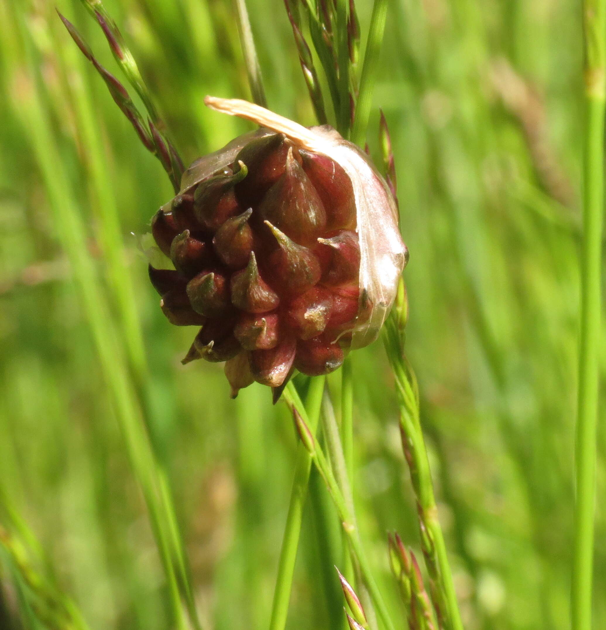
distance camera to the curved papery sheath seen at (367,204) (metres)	0.081
